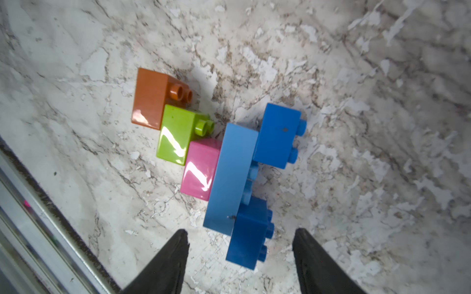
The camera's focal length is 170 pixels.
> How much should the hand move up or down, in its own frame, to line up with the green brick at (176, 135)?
Up by 4.8 cm.
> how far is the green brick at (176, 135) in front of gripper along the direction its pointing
3.1 cm.
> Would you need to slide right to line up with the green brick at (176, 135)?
No.
